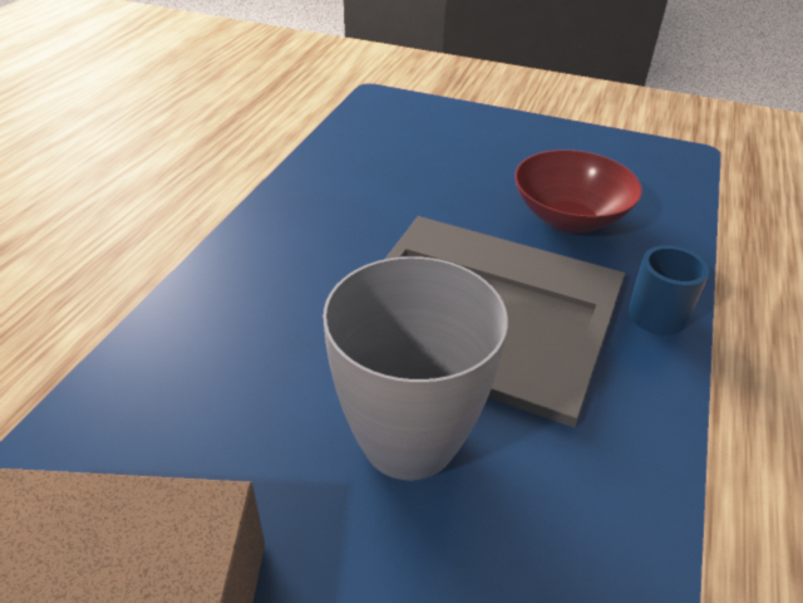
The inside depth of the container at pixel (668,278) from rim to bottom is 4 cm.
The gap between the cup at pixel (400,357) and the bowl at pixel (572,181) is 16 cm.
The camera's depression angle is 41°.
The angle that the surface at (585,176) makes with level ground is 52°.
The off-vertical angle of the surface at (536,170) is 32°.
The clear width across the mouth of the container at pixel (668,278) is 3 cm.
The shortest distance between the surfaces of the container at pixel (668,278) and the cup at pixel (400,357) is 14 cm.
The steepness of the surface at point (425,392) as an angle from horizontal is 89°.
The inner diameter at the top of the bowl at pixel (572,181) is 9 cm.
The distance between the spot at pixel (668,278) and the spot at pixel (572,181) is 13 cm.
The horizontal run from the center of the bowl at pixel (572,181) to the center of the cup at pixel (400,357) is 25 cm.
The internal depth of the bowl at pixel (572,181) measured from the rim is 3 cm.
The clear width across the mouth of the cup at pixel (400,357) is 8 cm.
